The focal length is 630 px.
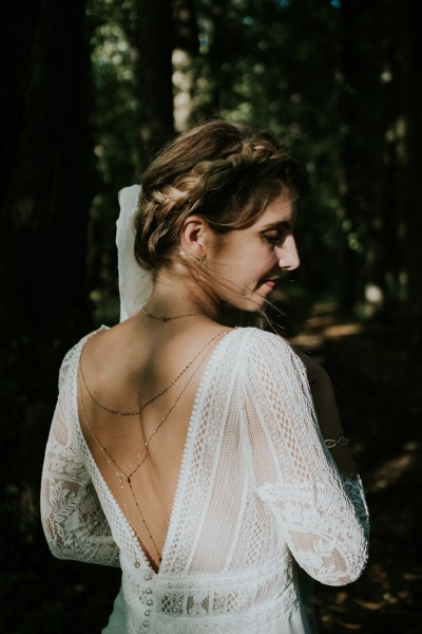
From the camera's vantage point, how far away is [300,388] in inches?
57.6

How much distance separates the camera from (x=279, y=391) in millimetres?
1433

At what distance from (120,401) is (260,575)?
0.58 metres

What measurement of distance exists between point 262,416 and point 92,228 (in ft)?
17.9

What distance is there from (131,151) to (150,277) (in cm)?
1275

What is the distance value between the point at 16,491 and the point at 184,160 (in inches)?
99.1

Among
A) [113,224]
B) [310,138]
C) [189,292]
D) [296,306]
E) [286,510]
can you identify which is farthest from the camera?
[296,306]

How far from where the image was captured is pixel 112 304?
12195 millimetres

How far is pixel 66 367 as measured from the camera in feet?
6.26

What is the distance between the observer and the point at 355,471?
5.78 ft

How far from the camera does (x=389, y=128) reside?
41.9ft

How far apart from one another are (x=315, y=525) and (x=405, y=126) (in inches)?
402

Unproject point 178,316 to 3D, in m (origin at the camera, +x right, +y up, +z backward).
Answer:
(-0.08, 0.00, -1.64)

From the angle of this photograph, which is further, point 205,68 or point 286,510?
point 205,68

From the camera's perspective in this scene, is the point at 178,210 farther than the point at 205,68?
No

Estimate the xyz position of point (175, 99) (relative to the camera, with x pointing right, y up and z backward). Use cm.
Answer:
(-46, 285, -825)

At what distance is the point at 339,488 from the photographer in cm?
148

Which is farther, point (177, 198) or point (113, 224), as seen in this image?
point (113, 224)

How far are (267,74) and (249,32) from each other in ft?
8.56

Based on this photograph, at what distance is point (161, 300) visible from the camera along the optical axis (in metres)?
1.69

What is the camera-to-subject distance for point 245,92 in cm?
1505

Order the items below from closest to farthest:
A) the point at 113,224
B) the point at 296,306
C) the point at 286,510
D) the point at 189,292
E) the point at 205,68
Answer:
the point at 286,510 < the point at 189,292 < the point at 113,224 < the point at 205,68 < the point at 296,306

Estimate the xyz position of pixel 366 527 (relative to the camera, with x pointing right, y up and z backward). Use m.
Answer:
(0.41, -0.55, -1.64)
